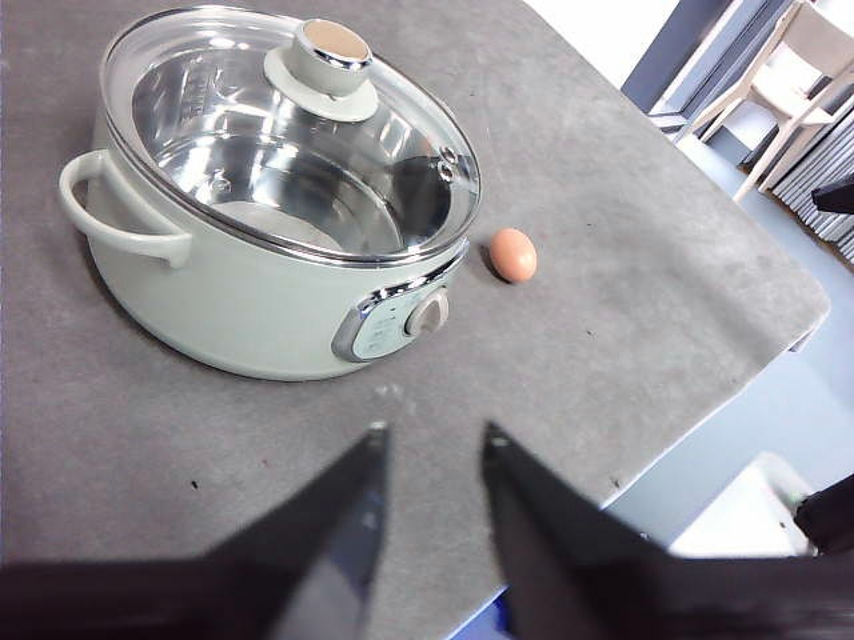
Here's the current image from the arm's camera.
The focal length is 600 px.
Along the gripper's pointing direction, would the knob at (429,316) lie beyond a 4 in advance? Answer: Yep.
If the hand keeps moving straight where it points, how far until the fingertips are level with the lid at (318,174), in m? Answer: 0.392
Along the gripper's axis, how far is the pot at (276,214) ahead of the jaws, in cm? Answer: 38.8
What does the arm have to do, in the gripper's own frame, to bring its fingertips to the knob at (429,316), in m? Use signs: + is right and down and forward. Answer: (-0.005, 0.066, 0.261)
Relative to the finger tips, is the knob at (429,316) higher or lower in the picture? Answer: Higher.
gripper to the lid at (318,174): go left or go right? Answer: left
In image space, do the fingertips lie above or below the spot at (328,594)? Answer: Above.
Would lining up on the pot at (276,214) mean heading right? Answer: Nope.
